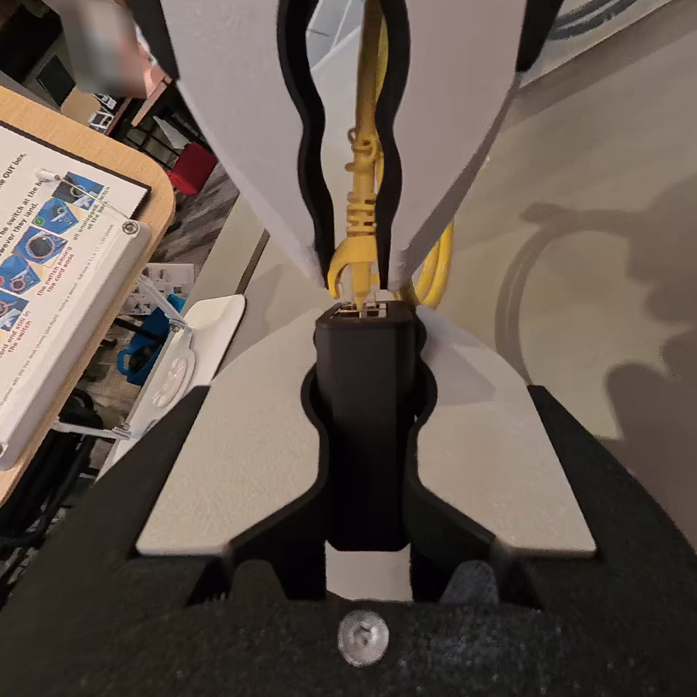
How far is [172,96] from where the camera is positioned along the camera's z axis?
98.86 inches

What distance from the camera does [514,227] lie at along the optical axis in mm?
238

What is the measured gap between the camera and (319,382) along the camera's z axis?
92 millimetres

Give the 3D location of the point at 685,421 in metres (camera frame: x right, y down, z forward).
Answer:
(0.119, 0.026, 0.142)

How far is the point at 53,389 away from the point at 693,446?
0.392 metres

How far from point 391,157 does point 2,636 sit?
0.100 metres

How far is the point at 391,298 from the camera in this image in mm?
115

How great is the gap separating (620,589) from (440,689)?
3.0 centimetres

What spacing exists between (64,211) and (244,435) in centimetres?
37.8

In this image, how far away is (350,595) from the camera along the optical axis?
0.688ft

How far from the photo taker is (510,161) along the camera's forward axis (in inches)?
10.41

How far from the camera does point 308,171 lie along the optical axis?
93 mm

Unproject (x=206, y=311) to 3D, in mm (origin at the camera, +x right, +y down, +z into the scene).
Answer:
(-171, -46, 523)

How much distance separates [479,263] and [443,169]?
6.61 inches

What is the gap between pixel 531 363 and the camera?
194 millimetres

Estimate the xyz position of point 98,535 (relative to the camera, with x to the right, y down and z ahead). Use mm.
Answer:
(-37, 28, 66)

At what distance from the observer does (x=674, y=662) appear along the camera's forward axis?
0.159 ft

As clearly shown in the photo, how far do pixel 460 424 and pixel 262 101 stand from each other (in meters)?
0.075
